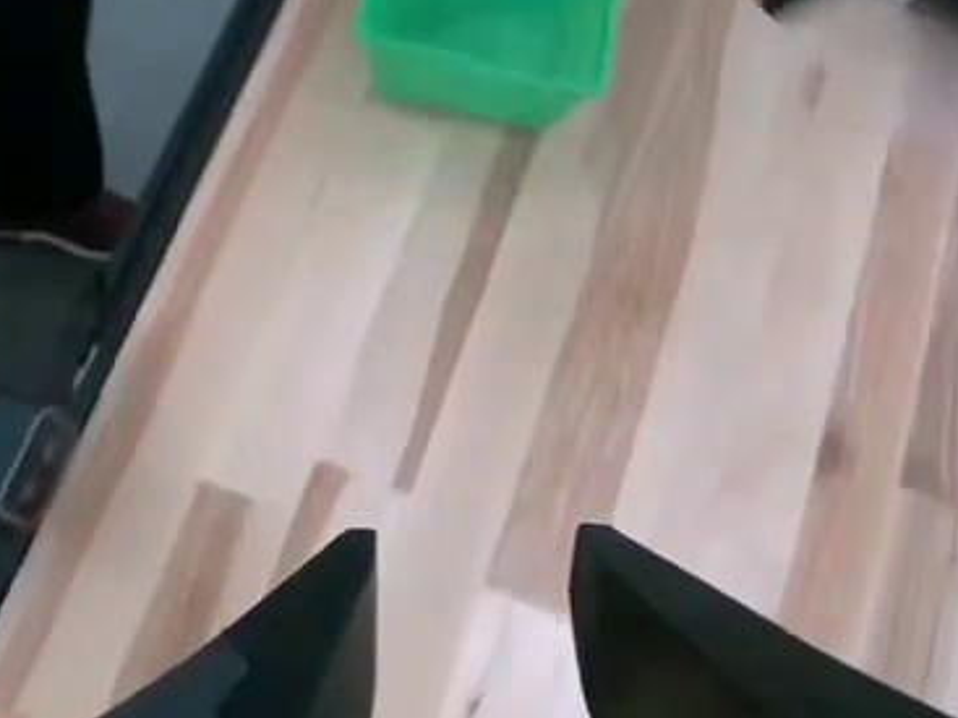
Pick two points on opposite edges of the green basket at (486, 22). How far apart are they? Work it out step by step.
True size ~ 12.2 cm
Edge pixels: (361, 36), (614, 36)
Size in pixels = 614 - 361 = 253 px
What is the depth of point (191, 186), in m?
0.416
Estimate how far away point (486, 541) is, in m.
0.386
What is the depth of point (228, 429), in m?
0.386
